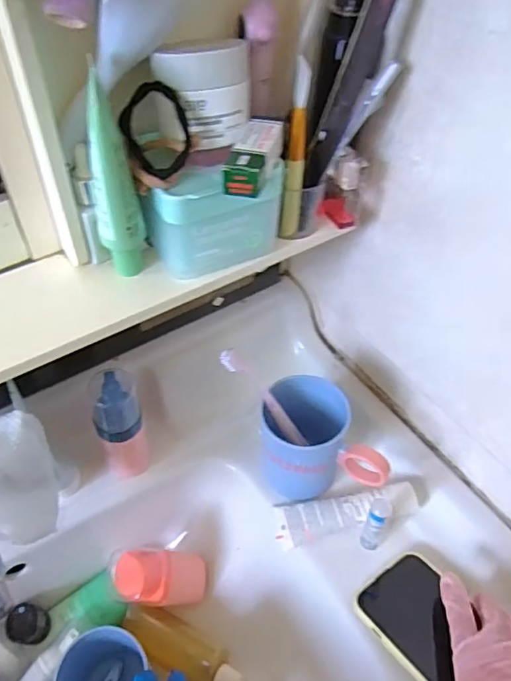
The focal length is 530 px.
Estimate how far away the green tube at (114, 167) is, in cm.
36.0
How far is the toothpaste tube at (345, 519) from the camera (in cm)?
50.9
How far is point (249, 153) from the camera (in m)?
0.346
